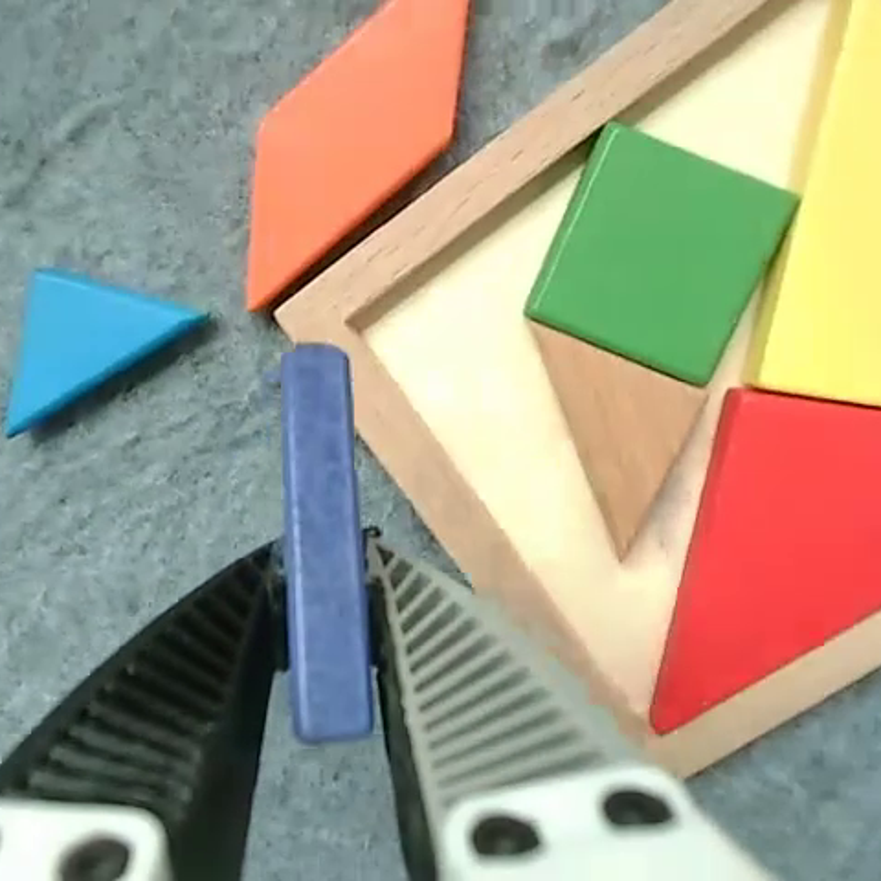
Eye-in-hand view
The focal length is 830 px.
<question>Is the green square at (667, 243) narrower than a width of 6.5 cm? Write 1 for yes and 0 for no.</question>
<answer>1</answer>
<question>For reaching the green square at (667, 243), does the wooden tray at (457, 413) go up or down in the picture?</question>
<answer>up</answer>
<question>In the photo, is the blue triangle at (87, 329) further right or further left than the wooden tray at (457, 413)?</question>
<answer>left</answer>
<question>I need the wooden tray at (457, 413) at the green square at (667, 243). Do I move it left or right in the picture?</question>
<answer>right</answer>
